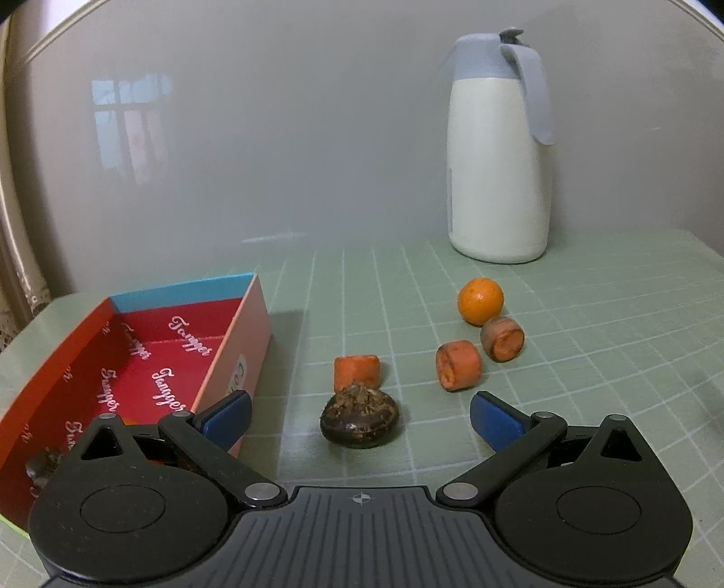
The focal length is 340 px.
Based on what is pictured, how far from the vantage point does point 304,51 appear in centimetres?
33.9

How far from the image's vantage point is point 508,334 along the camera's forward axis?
21.4 cm

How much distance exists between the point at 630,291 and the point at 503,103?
0.241m

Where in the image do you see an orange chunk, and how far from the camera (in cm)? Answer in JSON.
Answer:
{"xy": [356, 372], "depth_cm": 20.9}

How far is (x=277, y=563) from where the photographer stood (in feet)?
0.133

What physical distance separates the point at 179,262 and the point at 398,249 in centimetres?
34.5

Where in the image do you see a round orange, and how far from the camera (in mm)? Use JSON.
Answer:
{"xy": [480, 301], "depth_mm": 250}

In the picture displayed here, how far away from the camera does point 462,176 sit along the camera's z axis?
0.338 meters

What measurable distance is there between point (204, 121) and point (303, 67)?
0.515ft

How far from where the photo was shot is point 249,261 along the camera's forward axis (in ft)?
1.491

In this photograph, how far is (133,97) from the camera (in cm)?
34.7

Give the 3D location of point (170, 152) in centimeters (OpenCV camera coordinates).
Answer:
(-28.1, -23.5, 39.9)

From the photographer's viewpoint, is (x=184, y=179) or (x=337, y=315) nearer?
(x=337, y=315)

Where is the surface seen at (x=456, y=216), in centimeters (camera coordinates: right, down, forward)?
(11.1, -11.1, 37.3)

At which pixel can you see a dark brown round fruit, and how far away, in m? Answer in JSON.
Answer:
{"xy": [360, 419], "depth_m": 0.169}

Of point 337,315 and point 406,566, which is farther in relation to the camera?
point 337,315

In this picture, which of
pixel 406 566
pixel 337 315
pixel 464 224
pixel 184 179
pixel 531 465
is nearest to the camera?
pixel 406 566

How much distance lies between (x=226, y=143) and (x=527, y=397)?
461 millimetres

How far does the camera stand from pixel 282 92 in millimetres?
368

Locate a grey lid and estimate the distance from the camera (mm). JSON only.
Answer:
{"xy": [477, 59], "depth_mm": 262}

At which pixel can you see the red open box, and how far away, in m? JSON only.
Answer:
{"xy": [150, 358], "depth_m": 0.265}

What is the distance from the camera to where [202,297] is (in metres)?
0.268
